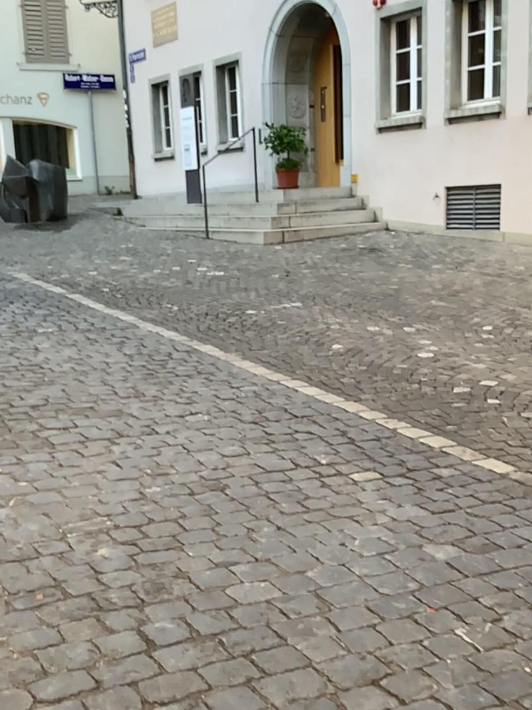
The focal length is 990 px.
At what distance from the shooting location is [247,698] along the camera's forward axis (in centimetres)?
242

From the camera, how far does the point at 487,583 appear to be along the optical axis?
3198 millimetres

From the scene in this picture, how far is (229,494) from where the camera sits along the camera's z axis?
155 inches

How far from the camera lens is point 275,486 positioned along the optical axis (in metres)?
4.07

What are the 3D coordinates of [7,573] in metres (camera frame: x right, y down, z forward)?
(-0.82, 0.69, 3.08)

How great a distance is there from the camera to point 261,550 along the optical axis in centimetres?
338

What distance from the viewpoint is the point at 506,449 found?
15.4ft

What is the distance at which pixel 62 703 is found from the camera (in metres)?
2.36

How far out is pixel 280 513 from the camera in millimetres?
3747

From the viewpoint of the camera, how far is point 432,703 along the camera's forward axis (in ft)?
8.02
